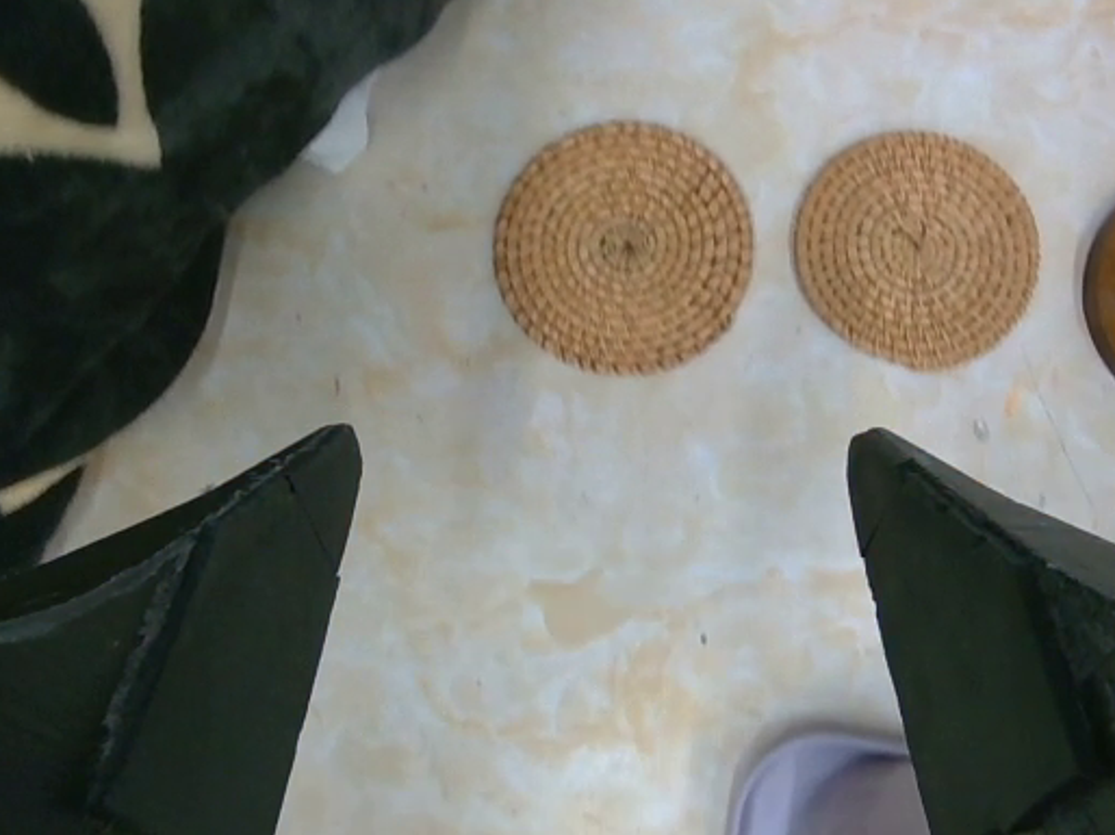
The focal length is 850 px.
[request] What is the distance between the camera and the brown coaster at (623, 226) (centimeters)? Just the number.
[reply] 35.2
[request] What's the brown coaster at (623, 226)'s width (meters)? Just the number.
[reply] 0.106
